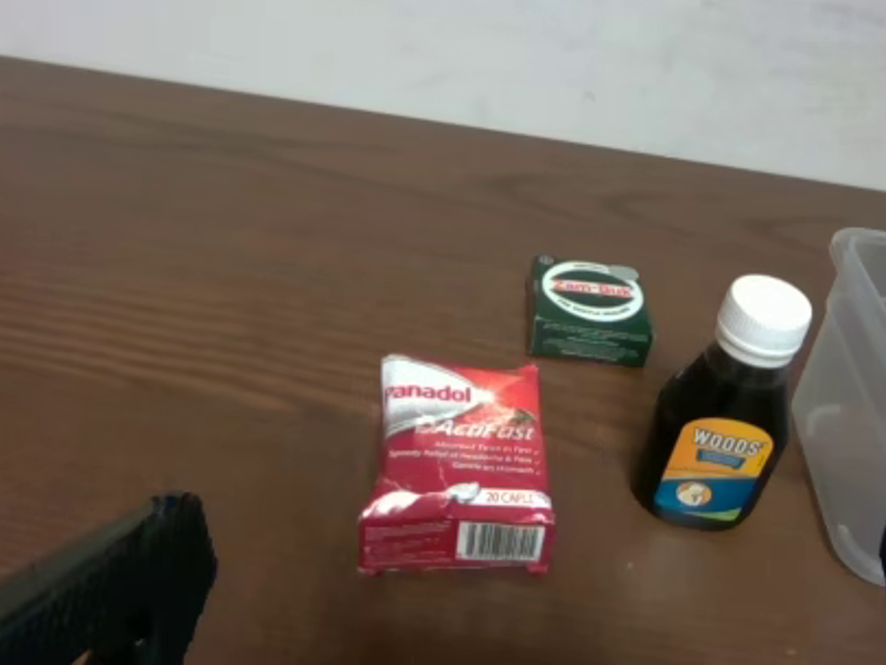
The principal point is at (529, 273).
In meters, what is the displacement from the camera's optical center to the bottle? Use the axes x right, y down, z forward. Answer: (0.069, 0.062, 0.266)
